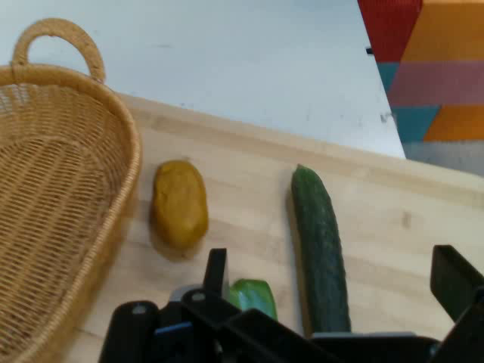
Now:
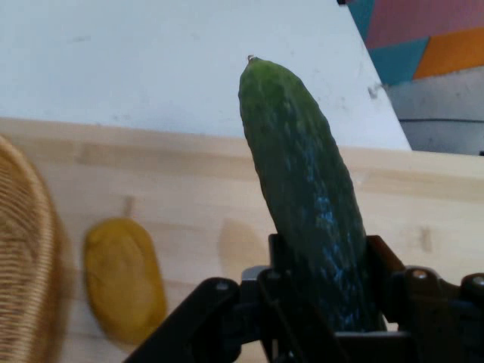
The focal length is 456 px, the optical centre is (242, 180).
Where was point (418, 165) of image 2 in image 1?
[409, 170]
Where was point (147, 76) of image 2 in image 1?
[211, 78]
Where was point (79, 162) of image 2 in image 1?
[152, 128]
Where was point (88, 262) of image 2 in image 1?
[160, 183]
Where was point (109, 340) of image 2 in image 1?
[158, 251]
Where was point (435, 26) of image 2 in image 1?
[447, 96]
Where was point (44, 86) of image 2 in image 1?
[131, 72]
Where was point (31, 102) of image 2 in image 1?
[120, 82]
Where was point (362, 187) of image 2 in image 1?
[364, 178]
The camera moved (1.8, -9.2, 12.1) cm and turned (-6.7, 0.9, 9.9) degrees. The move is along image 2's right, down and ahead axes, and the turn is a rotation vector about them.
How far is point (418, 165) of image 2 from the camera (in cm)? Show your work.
In image 1: (409, 170)
Lens distortion: small
Corrected for the turn = (409, 170) rotated by (6.7, -0.9, -9.9) degrees = (394, 88)
Shift in y = 88 - 165 = -77 px
Pixels from centre = 88 - 180 = -92 px
Depth = (focal length * move down - pixels from centre * move ahead) / shift = (456 * (-9.2) - (-92) * 12.1) / (-77) = (-4195.2 - (-1113.2)) / (-77) = -3082 / (-77) = 40.0 cm
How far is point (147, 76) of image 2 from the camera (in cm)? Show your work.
In image 1: (211, 78)
Lens distortion: small
Corrected for the turn = (211, 78) rotated by (6.7, -0.9, -9.9) degrees = (180, 28)
Shift in y = 28 - 76 = -48 px
Pixels from centre = 28 - 180 = -152 px
Depth = (focal length * move down - pixels from centre * move ahead) / shift = (456 * (-9.2) - (-152) * 12.1) / (-48) = (-4195.2 - (-1839.2)) / (-48) = -2356 / (-48) = 49.1 cm
